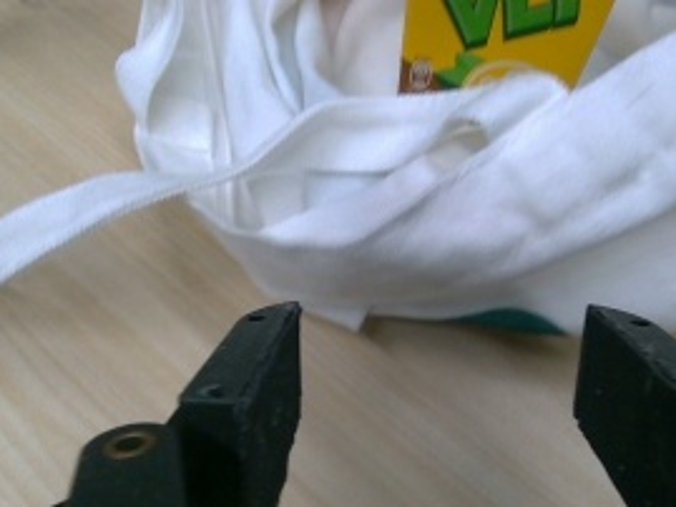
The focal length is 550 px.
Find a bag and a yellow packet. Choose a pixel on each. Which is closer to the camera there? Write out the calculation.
Bag: pixel (654, 194), depth ≈ 12.6 cm
Yellow packet: pixel (473, 41), depth ≈ 18.5 cm
Depths: 12.6 < 18.5
Closer to the camera: bag
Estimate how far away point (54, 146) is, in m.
0.209
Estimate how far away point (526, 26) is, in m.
0.177
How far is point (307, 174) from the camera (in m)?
0.171
